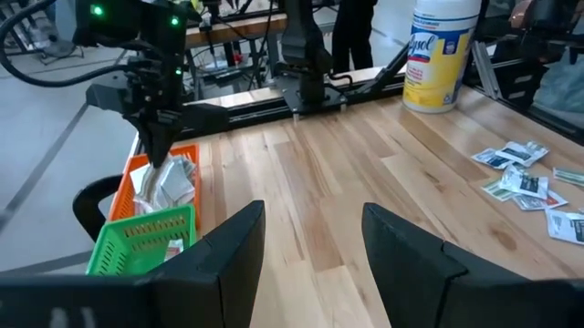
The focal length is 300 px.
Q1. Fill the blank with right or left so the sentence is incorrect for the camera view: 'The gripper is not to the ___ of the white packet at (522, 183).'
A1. left

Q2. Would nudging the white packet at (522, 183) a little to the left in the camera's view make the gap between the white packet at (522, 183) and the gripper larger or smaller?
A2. smaller

